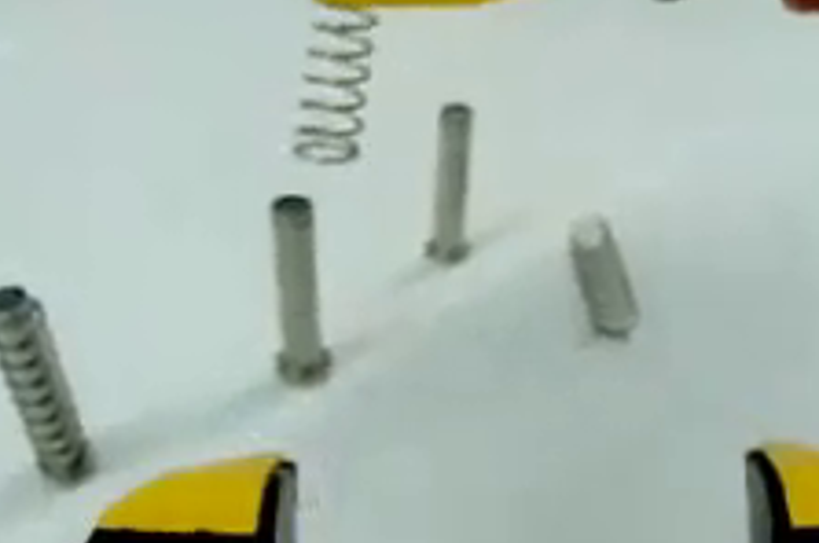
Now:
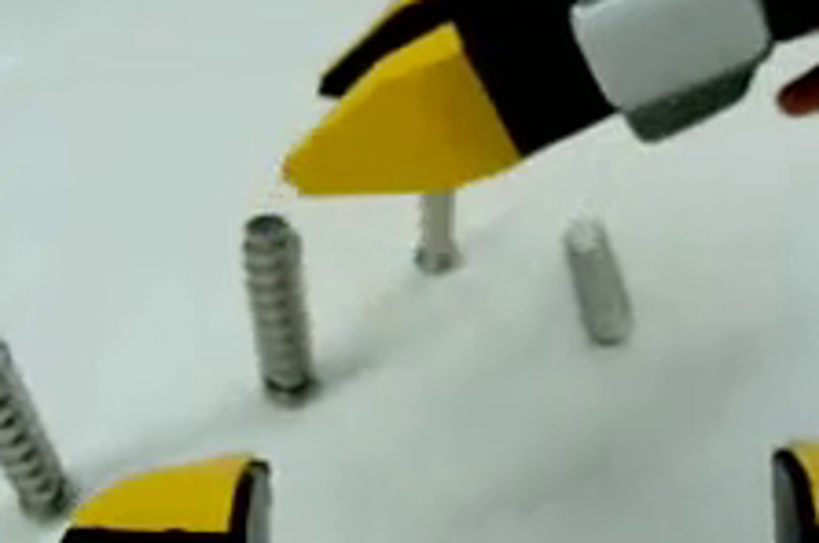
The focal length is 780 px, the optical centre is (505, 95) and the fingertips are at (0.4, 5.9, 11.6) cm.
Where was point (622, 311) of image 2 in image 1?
[626, 304]
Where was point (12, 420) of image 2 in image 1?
[41, 380]
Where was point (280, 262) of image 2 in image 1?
[302, 241]
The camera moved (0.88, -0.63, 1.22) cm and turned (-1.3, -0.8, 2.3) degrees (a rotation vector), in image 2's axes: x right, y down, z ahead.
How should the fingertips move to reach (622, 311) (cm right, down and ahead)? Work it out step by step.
Match in image 1: (626, 304)
Lens distortion: small
Without the rotation = (626, 304) rotated by (1.3, 0.8, -2.3) degrees = (644, 280)
Shift in y = 280 - 311 = -31 px
Pixels from centre = 280 - 95 = 185 px
Depth = (focal length * move down - pixels from centre * move ahead) / shift = (780 * (-0.63) - 185 * 1.22) / (-31) = (-491.4 - 225.7) / (-31) = -717.1 / (-31) = 23.1 cm
Right of the camera: about 3.6 cm
Down from the camera: about 6.6 cm
Offset = (right, down, depth) - fingertips = (3.6, 6.6, 23.1) - (0.4, 5.9, 11.6) = (3.2, 0.7, 11.5) cm
Is that point where the fingertips would close? no
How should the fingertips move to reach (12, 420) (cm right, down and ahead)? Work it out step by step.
Match in image 1: (41, 380)
Lens distortion: too large to triangulate
Depth: about 14.3 cm
Right of the camera: about -11.4 cm
Down from the camera: about 7.5 cm
Offset = (right, down, depth) - fingertips = (-11.4, 7.5, 14.3) - (0.4, 5.9, 11.6) = (-11.8, 1.6, 2.7) cm
Is that point where the fingertips would close? no
